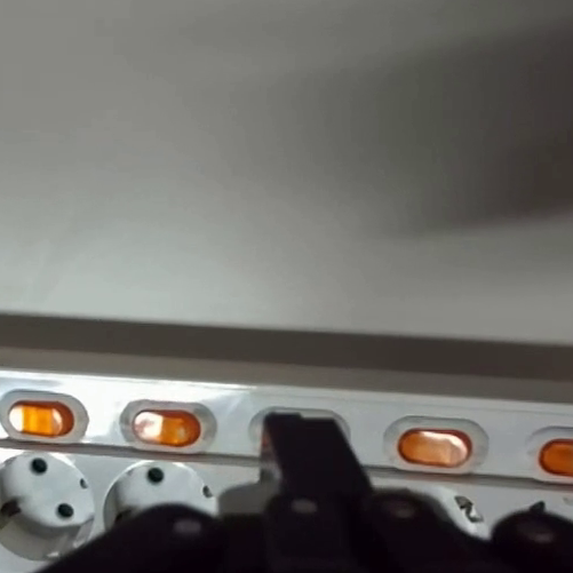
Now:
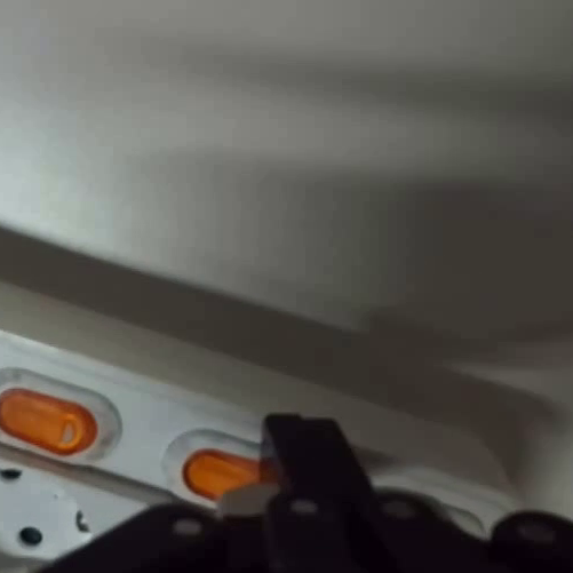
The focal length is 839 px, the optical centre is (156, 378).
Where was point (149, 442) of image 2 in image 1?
[366, 435]
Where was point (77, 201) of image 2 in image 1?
[274, 300]
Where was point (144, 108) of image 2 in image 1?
[305, 229]
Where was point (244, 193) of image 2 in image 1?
[385, 265]
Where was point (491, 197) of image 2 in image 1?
[559, 221]
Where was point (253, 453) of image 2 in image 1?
[438, 425]
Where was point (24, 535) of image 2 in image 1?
hidden
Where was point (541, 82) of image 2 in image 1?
[568, 139]
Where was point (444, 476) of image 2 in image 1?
out of view
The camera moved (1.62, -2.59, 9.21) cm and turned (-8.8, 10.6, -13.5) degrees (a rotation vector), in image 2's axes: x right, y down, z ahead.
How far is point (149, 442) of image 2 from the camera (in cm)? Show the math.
In image 1: (366, 435)
Lens distortion: small
With the camera's turn undone = (366, 435) rotated by (8.8, -10.6, 13.5) degrees = (204, 335)
Parallax in y = 335 - 442 = -107 px
Pixels from centre = 335 - 378 = -43 px
Depth = (focal length * move down - pixels from centre * move ahead) / parallax = (839 * (-2.59) - (-43) * 9.21) / (-107) = (-2173.01 - (-396.03)) / (-107) = -1776.98 / (-107) = 16.6 cm
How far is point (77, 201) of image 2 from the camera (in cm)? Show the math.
In image 1: (274, 300)
Lens distortion: small
With the camera's turn undone = (274, 300) rotated by (8.8, -10.6, 13.5) degrees = (151, 182)
Parallax in x = 151 - 77 = 74 px
Pixels from centre = 151 - 156 = -5 px
Depth = (focal length * move right - pixels from centre * move ahead) / parallax = (839 * 1.62 - (-5) * 9.21) / 74 = (1359.18 - (-46.05)) / 74 = 1405.23 / 74 = 19.0 cm
